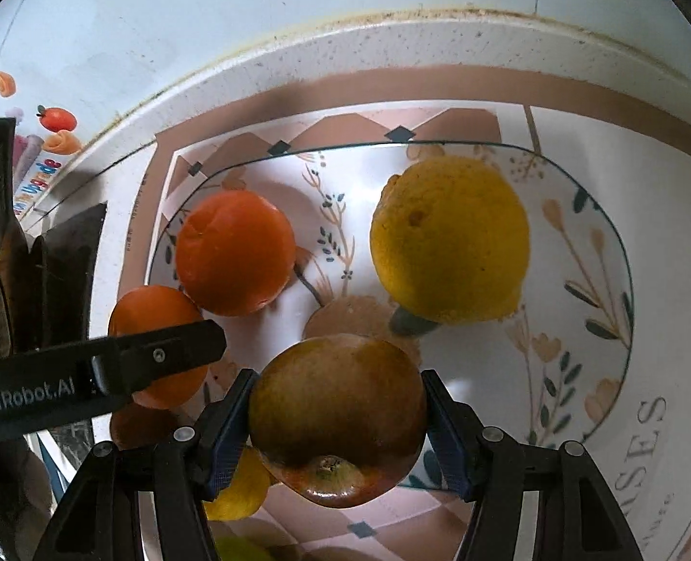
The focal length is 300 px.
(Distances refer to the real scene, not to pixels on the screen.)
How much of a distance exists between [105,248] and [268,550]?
0.338 metres

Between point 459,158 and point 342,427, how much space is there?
89mm

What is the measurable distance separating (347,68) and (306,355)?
0.197m

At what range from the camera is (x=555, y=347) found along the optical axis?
0.374 feet

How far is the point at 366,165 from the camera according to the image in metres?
0.145

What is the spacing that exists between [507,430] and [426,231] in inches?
4.01

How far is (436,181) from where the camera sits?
0.086 meters

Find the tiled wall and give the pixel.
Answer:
(243, 27)

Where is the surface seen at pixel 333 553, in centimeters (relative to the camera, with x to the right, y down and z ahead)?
(-0.7, 18.0, 13.6)

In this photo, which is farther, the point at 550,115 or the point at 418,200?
the point at 550,115

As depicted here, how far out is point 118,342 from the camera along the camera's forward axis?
0.244 feet

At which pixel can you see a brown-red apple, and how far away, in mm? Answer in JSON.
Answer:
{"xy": [337, 419], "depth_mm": 73}

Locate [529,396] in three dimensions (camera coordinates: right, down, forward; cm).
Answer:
(8.8, 5.3, 11.4)

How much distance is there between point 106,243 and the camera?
0.845 feet

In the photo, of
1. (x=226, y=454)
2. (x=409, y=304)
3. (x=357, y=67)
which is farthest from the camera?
(x=357, y=67)

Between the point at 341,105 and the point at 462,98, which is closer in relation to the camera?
the point at 462,98

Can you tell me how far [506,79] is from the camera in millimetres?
146

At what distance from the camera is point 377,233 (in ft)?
0.341

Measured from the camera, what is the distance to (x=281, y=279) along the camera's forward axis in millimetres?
141
